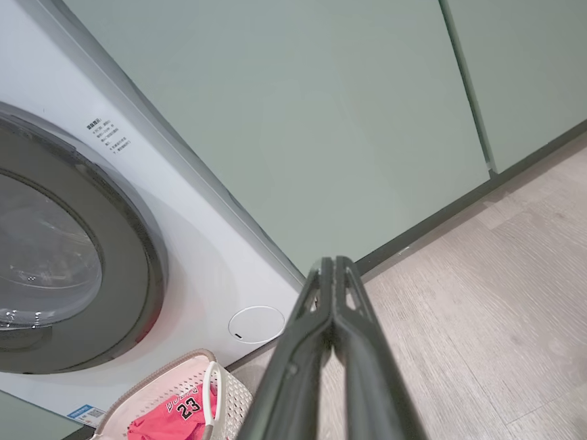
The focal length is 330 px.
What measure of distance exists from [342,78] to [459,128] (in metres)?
0.232

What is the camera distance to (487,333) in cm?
49.3

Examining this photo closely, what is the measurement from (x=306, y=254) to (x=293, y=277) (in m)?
0.063

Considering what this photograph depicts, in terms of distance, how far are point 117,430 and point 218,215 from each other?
499 mm

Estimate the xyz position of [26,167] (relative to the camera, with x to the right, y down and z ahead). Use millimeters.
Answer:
(-347, -68, 465)

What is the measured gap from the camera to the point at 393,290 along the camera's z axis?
2.215 ft

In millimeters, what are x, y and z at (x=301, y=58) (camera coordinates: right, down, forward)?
(12, -226, 479)

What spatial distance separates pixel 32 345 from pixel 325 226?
57.0 centimetres

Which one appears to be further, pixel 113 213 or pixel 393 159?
pixel 393 159

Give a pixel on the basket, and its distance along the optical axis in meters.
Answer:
(169,404), 0.620 meters

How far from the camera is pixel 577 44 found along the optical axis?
20.14 inches

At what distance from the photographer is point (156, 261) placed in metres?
0.543

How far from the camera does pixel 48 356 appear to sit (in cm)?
62.3

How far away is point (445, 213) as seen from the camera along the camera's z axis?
0.663 meters

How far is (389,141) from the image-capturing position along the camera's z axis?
0.555m

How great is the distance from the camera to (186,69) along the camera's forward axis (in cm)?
46.9

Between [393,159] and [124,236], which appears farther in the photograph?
[393,159]

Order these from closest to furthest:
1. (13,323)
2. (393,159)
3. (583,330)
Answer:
(583,330), (393,159), (13,323)
